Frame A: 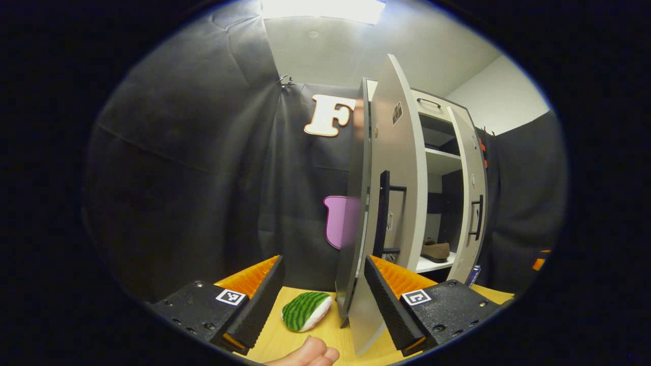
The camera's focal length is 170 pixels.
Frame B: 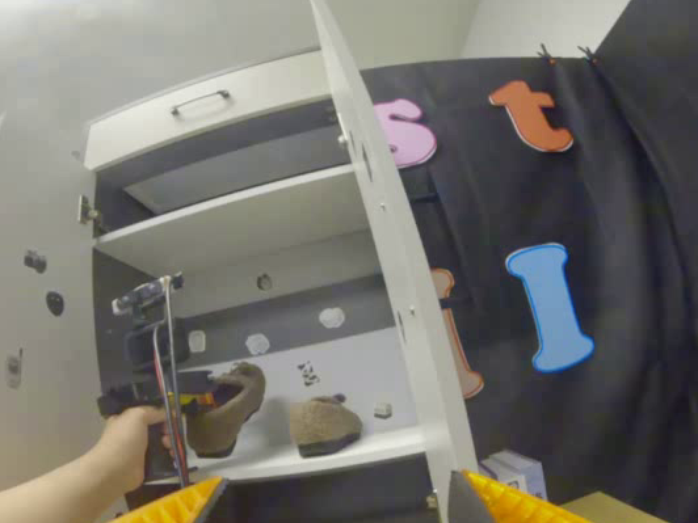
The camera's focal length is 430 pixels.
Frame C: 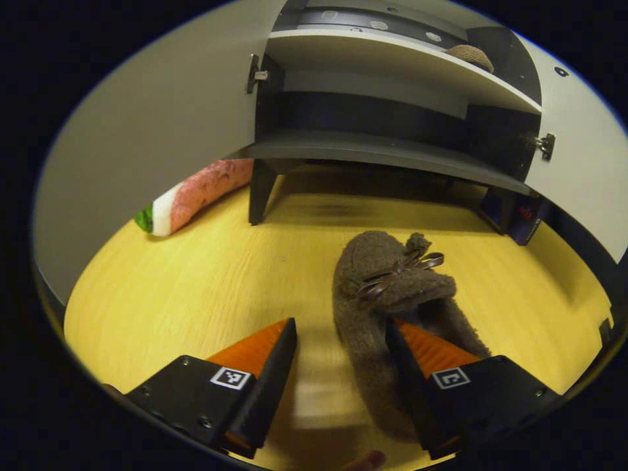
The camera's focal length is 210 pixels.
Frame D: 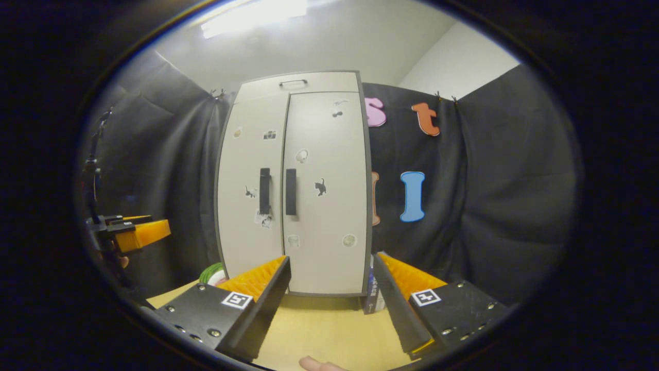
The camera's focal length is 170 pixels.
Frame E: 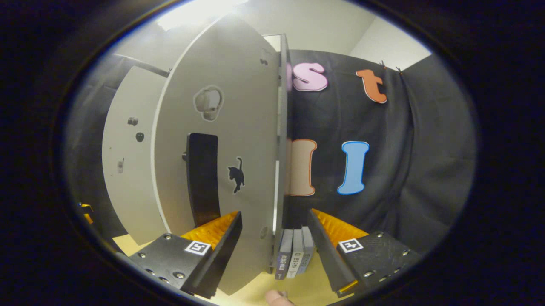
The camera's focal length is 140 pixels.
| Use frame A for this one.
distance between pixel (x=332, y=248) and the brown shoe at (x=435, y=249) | 17.4 in. |
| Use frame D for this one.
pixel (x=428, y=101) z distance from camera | 34.4 in. |
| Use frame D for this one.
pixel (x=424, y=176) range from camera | 33.2 in. |
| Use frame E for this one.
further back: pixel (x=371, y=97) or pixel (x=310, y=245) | Pixel (x=371, y=97). |
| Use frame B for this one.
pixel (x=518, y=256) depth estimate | 35.3 in. |
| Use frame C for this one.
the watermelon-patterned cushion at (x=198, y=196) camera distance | 11.4 in. |
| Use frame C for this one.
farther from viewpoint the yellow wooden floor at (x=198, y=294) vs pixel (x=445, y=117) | Pixel (x=445, y=117). |
